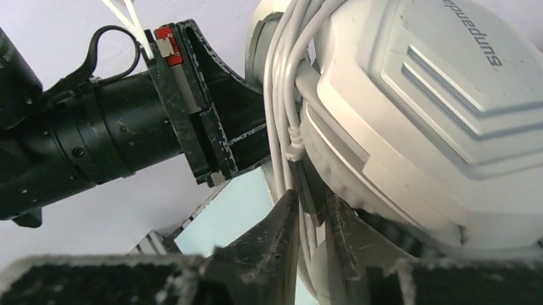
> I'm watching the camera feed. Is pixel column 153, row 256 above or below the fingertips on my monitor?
below
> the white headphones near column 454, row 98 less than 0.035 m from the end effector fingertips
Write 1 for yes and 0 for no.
0
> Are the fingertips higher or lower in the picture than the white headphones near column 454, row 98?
lower
